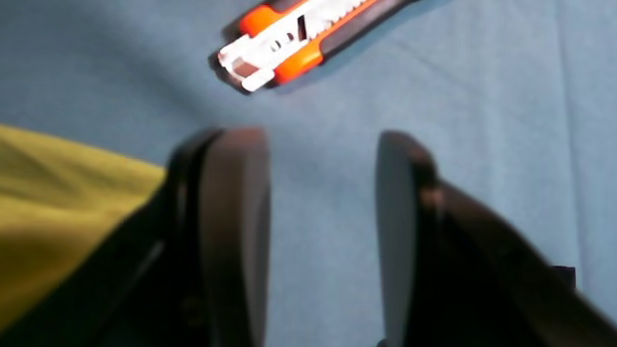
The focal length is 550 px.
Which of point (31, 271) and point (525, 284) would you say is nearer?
point (525, 284)

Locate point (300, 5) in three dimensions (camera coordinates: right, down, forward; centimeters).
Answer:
(-0.3, -6.6, 22.0)

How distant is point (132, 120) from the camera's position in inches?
7.77

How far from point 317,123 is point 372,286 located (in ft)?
0.238

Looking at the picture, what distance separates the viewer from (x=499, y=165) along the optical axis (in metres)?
0.270

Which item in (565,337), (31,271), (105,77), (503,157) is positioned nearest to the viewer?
(565,337)

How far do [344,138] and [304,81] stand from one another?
2.9cm

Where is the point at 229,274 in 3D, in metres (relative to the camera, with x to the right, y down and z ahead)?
(-0.012, 0.016, 0.086)

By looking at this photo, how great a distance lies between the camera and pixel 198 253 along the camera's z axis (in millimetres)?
86

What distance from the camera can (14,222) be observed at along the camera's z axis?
0.164 meters

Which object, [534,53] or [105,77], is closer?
[105,77]

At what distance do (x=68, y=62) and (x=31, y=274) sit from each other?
7.4cm

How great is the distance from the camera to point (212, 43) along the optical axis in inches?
8.44

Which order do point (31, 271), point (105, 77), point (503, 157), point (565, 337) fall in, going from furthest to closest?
point (503, 157)
point (105, 77)
point (31, 271)
point (565, 337)

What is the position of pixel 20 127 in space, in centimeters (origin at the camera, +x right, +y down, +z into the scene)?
(-9.3, -1.5, 18.1)

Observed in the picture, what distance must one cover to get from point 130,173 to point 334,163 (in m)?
0.084

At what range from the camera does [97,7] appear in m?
0.197

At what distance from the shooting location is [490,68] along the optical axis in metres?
0.274

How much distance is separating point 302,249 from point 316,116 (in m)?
0.056

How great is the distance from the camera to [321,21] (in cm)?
22.3

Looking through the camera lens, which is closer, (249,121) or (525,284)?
(525,284)

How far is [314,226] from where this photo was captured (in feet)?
0.735

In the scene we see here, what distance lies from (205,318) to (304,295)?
0.428 ft
